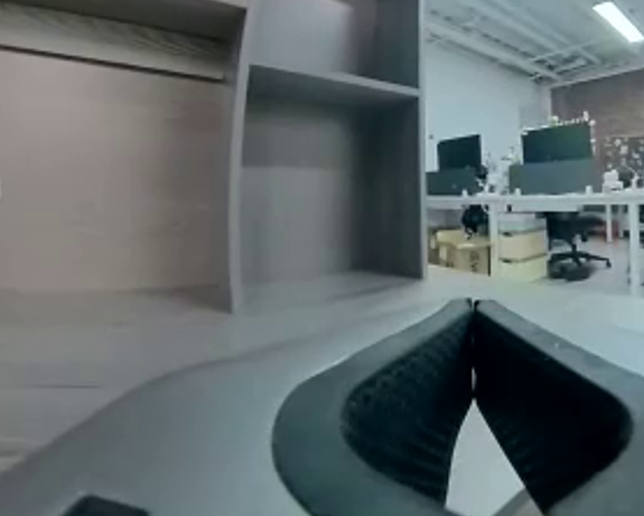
Depth to point (259, 87), please. I need it in feet. Just the number.
1.5
Which has the larger depth value, point (201, 194) or point (442, 45)?
point (442, 45)
How far does the camera sit from point (556, 91) (feet)? Just the number.
13.7
Figure out whether point (452, 196) or point (617, 287) is nearer the camera.
point (617, 287)
